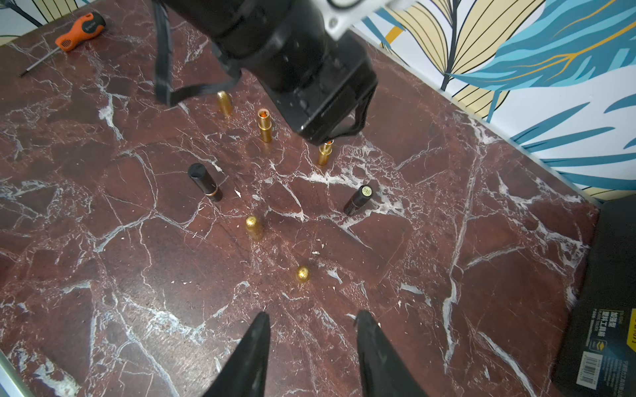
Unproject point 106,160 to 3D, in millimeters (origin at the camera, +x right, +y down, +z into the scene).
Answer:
(-309, -49, 334)

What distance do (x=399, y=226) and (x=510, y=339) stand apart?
0.684 ft

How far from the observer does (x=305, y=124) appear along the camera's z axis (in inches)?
6.12

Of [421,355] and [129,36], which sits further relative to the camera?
[129,36]

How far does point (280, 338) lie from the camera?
0.28 m

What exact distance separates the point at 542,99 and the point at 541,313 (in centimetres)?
33.3

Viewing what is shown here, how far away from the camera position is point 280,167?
0.36 meters

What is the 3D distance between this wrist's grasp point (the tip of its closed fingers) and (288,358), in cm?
23.3

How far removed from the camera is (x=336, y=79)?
14.7 cm

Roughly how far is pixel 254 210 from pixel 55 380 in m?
0.28

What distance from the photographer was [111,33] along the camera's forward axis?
0.41m

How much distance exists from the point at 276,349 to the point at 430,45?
56.3cm

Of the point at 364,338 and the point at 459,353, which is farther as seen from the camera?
the point at 459,353

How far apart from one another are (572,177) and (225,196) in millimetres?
652

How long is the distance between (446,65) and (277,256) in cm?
47.6

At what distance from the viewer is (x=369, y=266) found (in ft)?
1.07

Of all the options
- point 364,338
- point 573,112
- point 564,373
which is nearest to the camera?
point 364,338

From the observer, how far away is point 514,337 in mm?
318

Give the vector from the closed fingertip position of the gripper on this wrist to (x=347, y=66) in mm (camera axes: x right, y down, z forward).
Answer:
(22, -129, 49)

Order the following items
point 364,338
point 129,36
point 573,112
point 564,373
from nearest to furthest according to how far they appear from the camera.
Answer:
1. point 364,338
2. point 564,373
3. point 573,112
4. point 129,36

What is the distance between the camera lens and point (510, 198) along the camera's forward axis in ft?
1.29

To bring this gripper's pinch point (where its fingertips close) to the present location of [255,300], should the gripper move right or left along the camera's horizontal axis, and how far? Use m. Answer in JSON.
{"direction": "left", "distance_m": 0.076}

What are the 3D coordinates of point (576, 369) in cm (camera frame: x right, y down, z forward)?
(34.2, 20.9, 28.8)

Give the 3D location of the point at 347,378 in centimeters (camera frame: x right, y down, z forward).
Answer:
(4.5, 21.4, 28.0)

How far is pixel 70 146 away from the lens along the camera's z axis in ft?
1.10

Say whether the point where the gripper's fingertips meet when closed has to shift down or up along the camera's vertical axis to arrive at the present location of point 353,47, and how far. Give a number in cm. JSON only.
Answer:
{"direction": "up", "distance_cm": 14.0}

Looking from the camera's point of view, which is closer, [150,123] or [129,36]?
[150,123]
